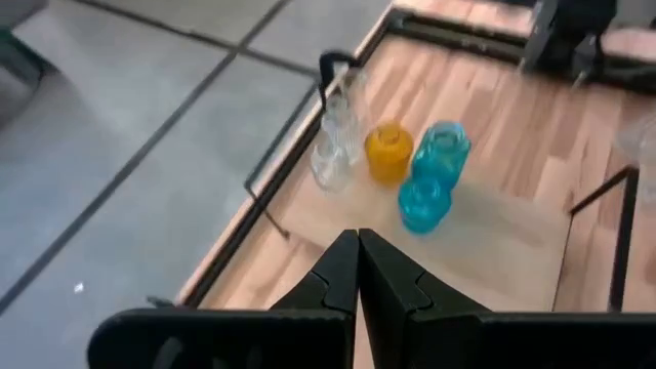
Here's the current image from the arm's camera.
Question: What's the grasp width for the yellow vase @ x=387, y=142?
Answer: 66 millimeters

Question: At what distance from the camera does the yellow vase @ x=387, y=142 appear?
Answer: 477 millimeters

